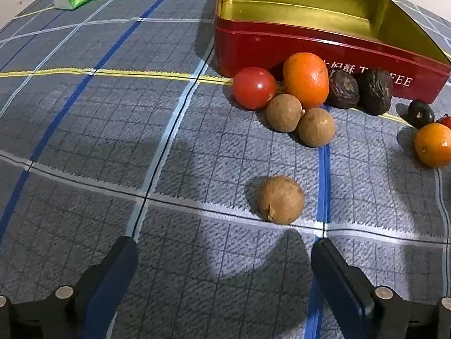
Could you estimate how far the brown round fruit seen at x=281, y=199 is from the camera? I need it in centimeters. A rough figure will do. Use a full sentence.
The brown round fruit seen at x=281, y=199 lies at roughly 12 cm from the camera.
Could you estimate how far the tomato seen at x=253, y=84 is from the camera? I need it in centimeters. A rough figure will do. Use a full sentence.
The tomato seen at x=253, y=84 lies at roughly 16 cm from the camera.
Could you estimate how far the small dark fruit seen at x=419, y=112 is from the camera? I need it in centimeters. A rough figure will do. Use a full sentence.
The small dark fruit seen at x=419, y=112 lies at roughly 17 cm from the camera.
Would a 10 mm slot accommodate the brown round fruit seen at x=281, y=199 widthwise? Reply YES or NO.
NO.
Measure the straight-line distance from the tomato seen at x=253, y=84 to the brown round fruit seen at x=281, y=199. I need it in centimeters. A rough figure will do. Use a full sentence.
The brown round fruit seen at x=281, y=199 lies at a distance from the tomato seen at x=253, y=84 of about 8 cm.
